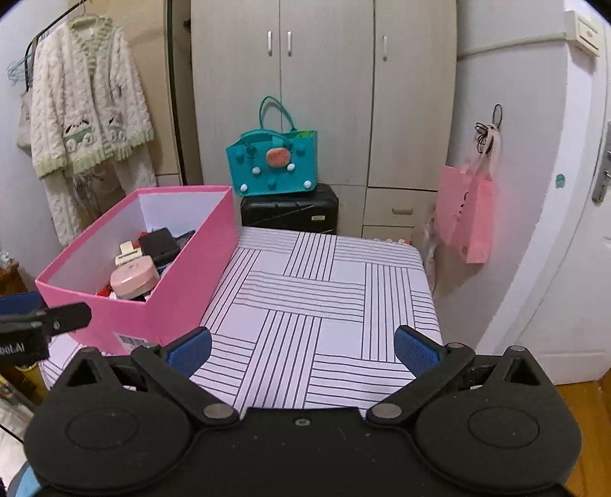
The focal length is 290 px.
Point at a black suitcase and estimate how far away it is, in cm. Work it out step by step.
Pixel: (308, 211)
Opposite edges: (241, 202), (338, 209)
Size in pixels = sqrt((338 - 241)^2 + (209 - 202)^2) = 97 px
Real size ≈ 34.9 cm
Distance from the camera = focal length * real size / size in pixels = 290 * 34.9 / 97 = 104.3 cm
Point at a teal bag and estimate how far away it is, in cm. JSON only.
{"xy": [268, 161], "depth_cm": 90.6}
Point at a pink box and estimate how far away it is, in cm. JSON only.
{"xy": [119, 325], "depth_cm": 25.2}
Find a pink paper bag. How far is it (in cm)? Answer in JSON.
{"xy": [467, 195], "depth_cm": 79.3}
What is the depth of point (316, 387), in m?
0.287
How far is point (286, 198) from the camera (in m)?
1.009
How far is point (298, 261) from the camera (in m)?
0.476
